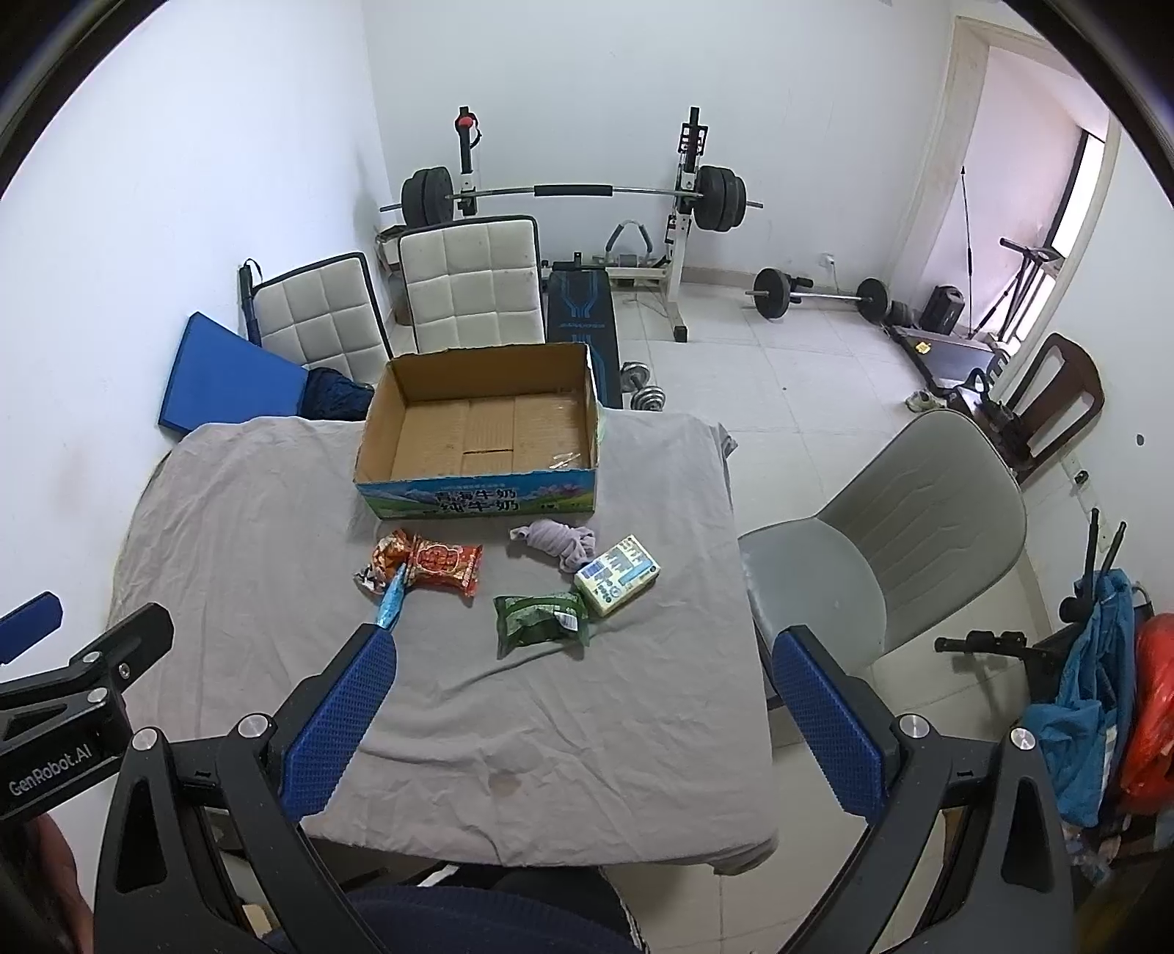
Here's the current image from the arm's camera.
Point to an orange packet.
(382, 562)

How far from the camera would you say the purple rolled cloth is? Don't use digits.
Sixty-two centimetres.

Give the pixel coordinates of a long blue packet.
(391, 606)

